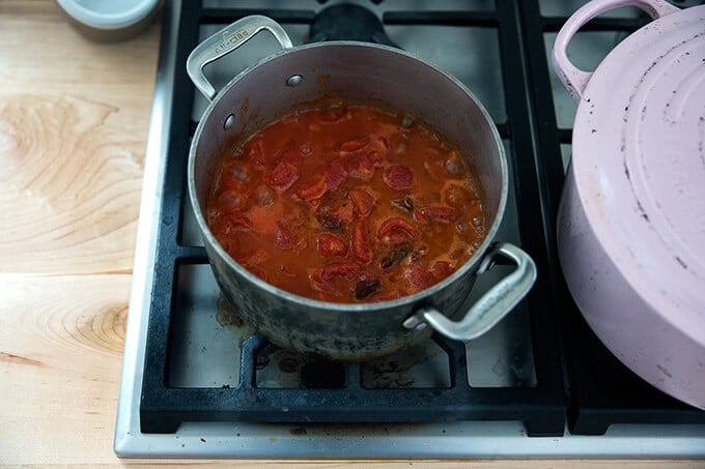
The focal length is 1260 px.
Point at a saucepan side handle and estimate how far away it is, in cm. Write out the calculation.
Position in the image: (487, 301)
Edge pixels: (409, 328), (533, 263)
Size in pixels = √((533 - 409)² + (328 - 263)²) = 140 px
Real size ≈ 9.8 cm
Distance from the camera = focal length × real size / size in pixels = 1260 × 9.8 / 140 = 88.2 cm
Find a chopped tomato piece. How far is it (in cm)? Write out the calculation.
Position in the image: (331, 274)
Edge pixels: (311, 285), (359, 266)
Size in pixels = √((359 - 311)² + (285 - 266)²) = 52 px
Real size ≈ 4.0 cm
Distance from the camera = focal length × real size / size in pixels = 1260 × 4.0 / 52 = 96.9 cm
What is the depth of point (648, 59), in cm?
95.0
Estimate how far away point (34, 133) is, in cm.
110.5
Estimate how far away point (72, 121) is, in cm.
111.3
